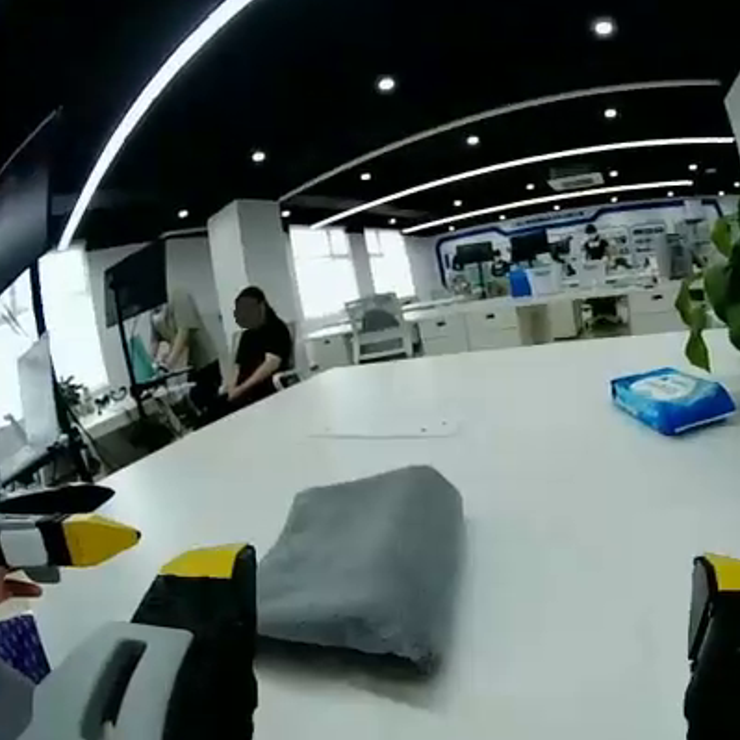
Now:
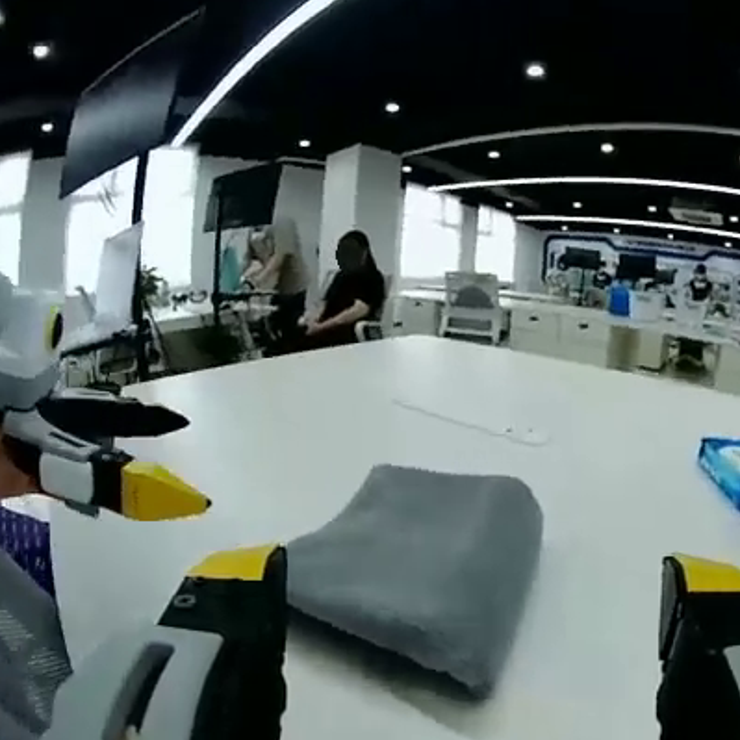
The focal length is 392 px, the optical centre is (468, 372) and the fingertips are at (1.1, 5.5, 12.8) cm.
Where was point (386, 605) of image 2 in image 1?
[324, 605]
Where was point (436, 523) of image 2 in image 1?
[359, 525]
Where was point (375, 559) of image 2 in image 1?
[309, 569]
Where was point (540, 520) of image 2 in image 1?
[456, 496]
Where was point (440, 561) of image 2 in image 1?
[366, 555]
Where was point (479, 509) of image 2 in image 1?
[395, 501]
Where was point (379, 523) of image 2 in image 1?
[308, 540]
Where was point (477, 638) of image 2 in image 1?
[411, 616]
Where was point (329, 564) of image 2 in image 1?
[269, 586]
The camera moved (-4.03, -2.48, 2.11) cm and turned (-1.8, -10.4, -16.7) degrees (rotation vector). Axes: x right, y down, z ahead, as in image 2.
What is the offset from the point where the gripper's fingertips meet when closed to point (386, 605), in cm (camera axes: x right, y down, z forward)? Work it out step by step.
Match in image 1: (324, 605)
Lens distortion: significant, but it mostly cancels in the depth
Corrected for the turn = (324, 605) rotated by (1.8, 10.4, 16.7) degrees = (348, 538)
Disparity in y = 538 - 605 = -67 px
Pixels from centre = 538 - 372 = 166 px
Depth = (focal length · move down - pixels from centre · move ahead) / disparity = (392 · (-2.48) - 166 · 2.11) / (-67) = (-972.16 - 350.26) / (-67) = -1322.42 / (-67) = 19.7 cm
Right of the camera ≈ -4.8 cm
Down from the camera ≈ 13.7 cm
Offset = (right, down, depth) - fingertips = (-4.8, 13.7, 19.7) - (1.1, 5.5, 12.8) = (-5.9, 8.2, 6.9) cm
If I closed now, would that point be between the fingertips? no
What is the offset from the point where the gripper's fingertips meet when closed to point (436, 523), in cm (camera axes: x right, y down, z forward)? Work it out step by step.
Match in image 1: (359, 525)
Lens distortion: significant, but it mostly cancels in the depth
Corrected for the turn = (359, 525) rotated by (1.8, 10.4, 16.7) degrees = (397, 479)
Disparity in y = 479 - 523 = -44 px
Pixels from centre = 479 - 372 = 107 px
Depth = (focal length · move down - pixels from centre · move ahead) / disparity = (392 · (-2.48) - 107 · 2.11) / (-44) = (-972.16 - 225.77) / (-44) = -1197.93 / (-44) = 27.2 cm
Right of the camera ≈ -2.4 cm
Down from the camera ≈ 11.2 cm
Offset = (right, down, depth) - fingertips = (-2.4, 11.2, 27.2) - (1.1, 5.5, 12.8) = (-3.5, 5.7, 14.4) cm
If I closed now, would that point be between the fingertips? no
